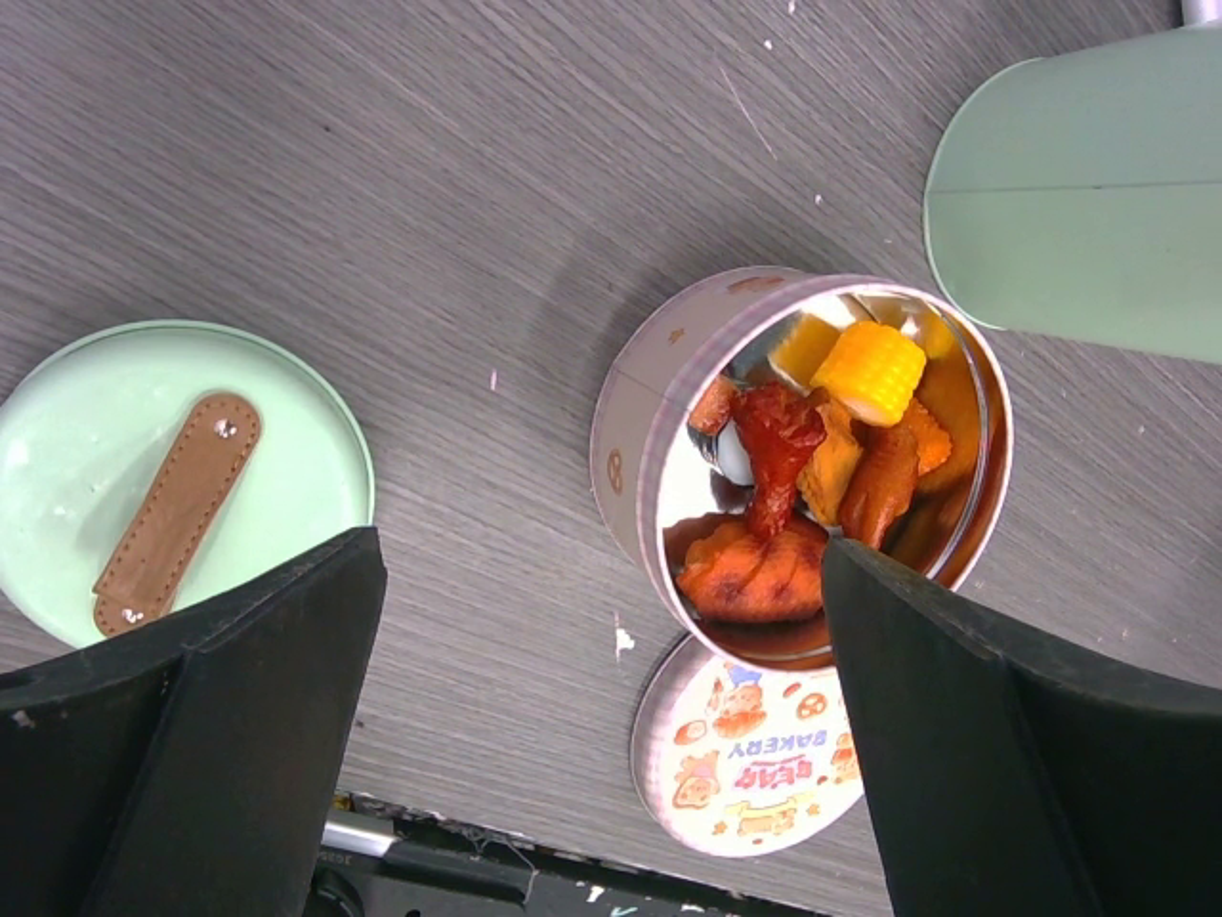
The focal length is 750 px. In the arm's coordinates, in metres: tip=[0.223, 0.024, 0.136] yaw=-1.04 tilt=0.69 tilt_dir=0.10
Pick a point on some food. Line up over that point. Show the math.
Food: at (778, 425)
Spot straight below the gripper: (487, 422)
Offset right in the image ≈ 0.089 m
Offset up in the image ≈ 0.003 m
Image right, in the arm's axes = (cos(yaw), sin(yaw)) = (cos(-1.04), sin(-1.04)) = (0.506, -0.862)
Image up, in the arm's axes = (-sin(yaw), cos(yaw)) = (0.862, 0.506)
Move = offset right × image right + offset up × image up = 0.089 × (0.506, -0.862) + 0.003 × (0.862, 0.506) = (0.048, -0.075) m
Target = tip + move = (0.223, 0.024) + (0.048, -0.075) = (0.271, -0.051) m
Distance to move = √(0.048² + (-0.075)²) = 0.089 m
Lined up already (within 0.02 m)? 0.089 ≥ 0.02, so no
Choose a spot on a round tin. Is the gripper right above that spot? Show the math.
Round tin: at (745, 759)
Spot straight below the gripper: (487, 422)
Offset right in the image ≈ 0.108 m
Offset up in the image ≈ -0.156 m
Image right, in the arm's axes = (cos(yaw), sin(yaw)) = (cos(-1.04), sin(-1.04)) = (0.506, -0.862)
Image up, in the arm's axes = (-sin(yaw), cos(yaw)) = (0.862, 0.506)
Move = offset right × image right + offset up × image up = 0.108 × (0.506, -0.862) + (-0.156) × (0.862, 0.506) = (-0.080, -0.172) m
Target = tip + move = (0.223, 0.024) + (-0.080, -0.172) = (0.143, -0.148) m
Distance to move = √((-0.080)² + (-0.172)²) = 0.190 m
Lined up (within 0.02 m)? 0.190 ≥ 0.02, so no
